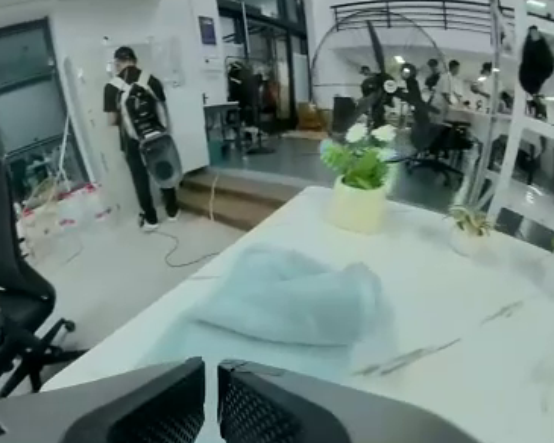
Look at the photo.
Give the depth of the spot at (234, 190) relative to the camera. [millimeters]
2266mm
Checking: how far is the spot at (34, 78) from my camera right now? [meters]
1.444m
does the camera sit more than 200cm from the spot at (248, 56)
Yes
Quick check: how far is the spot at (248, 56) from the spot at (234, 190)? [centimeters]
334.7cm
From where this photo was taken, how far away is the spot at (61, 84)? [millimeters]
1698mm
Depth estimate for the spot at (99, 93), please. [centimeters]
164.0cm
